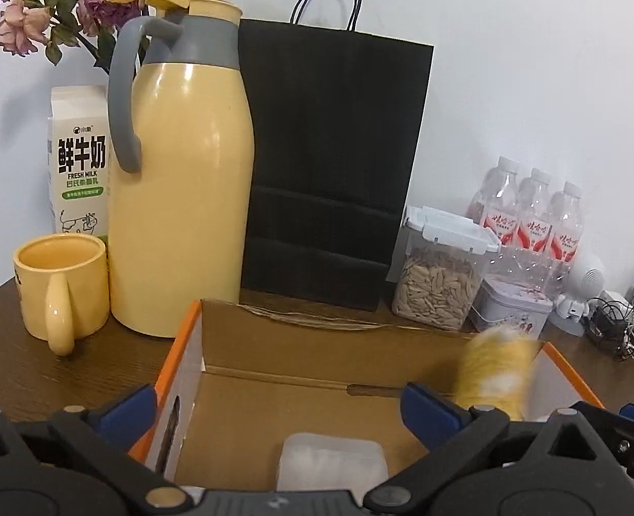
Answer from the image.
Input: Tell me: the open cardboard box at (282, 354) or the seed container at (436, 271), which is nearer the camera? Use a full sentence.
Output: Of the open cardboard box at (282, 354) and the seed container at (436, 271), the camera is closer to the open cardboard box.
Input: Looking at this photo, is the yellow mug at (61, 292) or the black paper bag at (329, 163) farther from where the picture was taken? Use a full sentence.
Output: Comparing the yellow mug at (61, 292) with the black paper bag at (329, 163), the object at greater depth is the black paper bag.
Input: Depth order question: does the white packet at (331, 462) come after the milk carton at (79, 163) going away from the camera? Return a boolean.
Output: false
